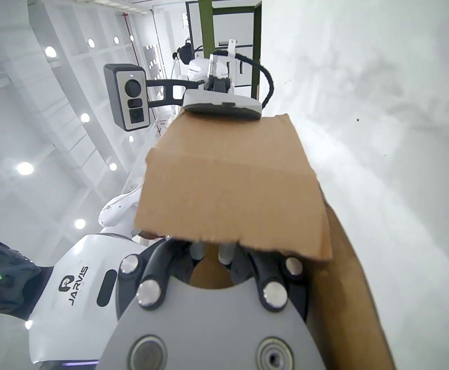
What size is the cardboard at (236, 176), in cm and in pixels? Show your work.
Physical size ≈ 7.9 cm
Opposite edges: (146, 163), (319, 189)
Size in the image = √((319 - 146)² + (189 - 163)²) = 175 px
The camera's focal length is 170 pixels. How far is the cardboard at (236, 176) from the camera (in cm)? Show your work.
Depth = focal length · physical size / size in the image = 170 · 7.9 / 175 = 7.7 cm
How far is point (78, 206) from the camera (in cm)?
378.4
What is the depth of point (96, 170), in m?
4.338
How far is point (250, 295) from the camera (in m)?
0.058
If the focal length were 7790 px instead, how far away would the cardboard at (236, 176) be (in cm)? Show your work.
Depth = focal length · physical size / size in the image = 7790 · 7.9 / 175 = 351.7 cm
